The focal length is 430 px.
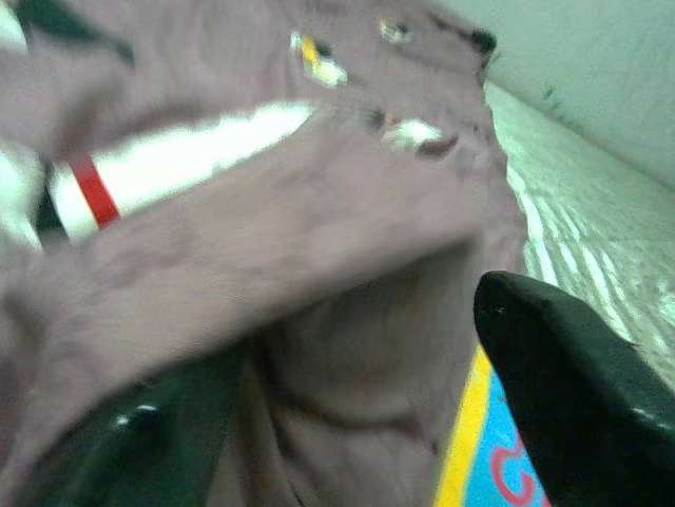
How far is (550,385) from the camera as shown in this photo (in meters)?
0.071

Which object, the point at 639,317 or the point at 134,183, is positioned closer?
the point at 134,183

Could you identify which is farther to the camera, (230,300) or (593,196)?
(593,196)

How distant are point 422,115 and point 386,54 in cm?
20.6

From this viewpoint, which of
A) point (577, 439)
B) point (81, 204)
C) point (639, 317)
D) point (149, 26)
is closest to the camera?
point (577, 439)

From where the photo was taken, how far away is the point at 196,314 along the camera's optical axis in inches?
2.74

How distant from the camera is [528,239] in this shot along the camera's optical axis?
0.442m

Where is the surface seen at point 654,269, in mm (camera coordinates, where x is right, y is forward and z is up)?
(415, 558, -24)

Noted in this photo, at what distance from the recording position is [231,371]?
0.073m

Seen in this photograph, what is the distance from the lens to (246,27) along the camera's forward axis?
460mm

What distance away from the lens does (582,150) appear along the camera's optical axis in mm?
978

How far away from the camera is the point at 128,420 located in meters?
0.057

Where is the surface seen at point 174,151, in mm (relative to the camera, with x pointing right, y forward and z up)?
(-60, 152, 36)

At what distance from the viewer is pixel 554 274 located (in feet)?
1.340

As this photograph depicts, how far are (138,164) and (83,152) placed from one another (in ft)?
0.058

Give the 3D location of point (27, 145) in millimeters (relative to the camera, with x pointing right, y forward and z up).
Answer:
(-96, 130, 33)

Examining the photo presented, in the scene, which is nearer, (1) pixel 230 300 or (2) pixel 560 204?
(1) pixel 230 300

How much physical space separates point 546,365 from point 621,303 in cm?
43.8

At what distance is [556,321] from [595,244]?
0.530m

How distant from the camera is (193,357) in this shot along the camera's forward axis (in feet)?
0.219

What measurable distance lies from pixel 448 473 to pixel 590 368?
120mm

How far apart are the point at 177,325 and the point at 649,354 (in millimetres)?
438

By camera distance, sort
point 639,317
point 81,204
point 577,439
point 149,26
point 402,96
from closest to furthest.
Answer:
1. point 577,439
2. point 81,204
3. point 149,26
4. point 639,317
5. point 402,96
